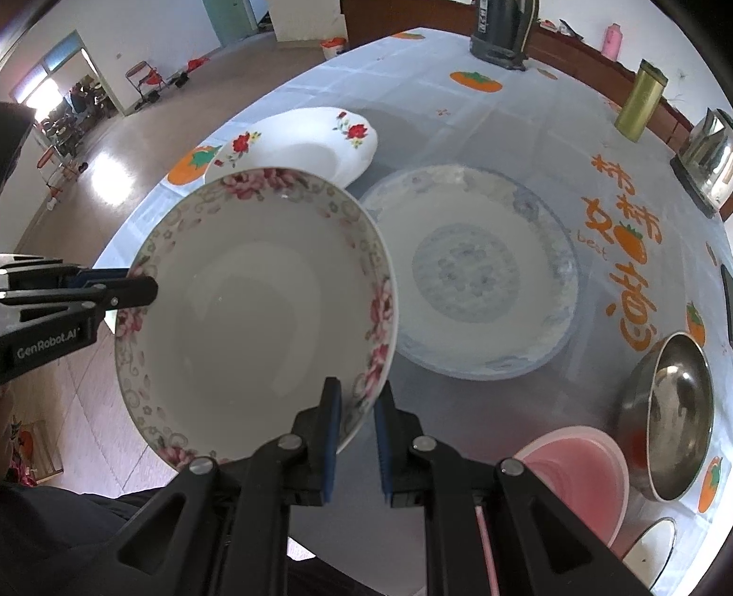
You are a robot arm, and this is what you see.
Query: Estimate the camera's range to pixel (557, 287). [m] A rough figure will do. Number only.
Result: 0.18
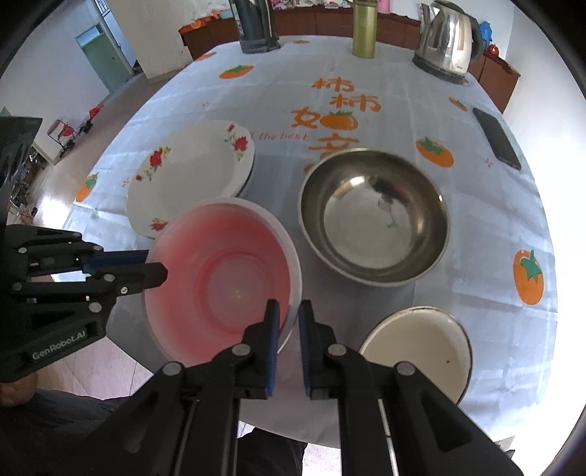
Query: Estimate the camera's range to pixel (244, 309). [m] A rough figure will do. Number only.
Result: 0.17
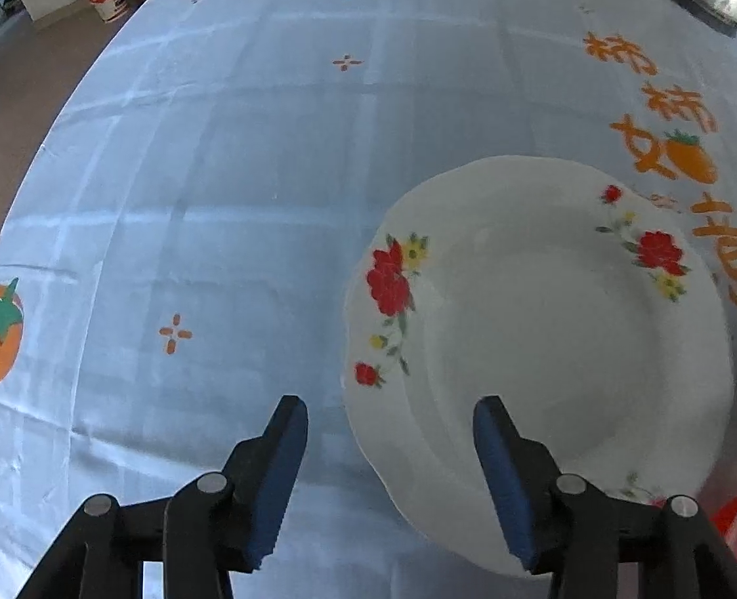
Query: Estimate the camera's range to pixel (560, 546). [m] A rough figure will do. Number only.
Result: 0.06
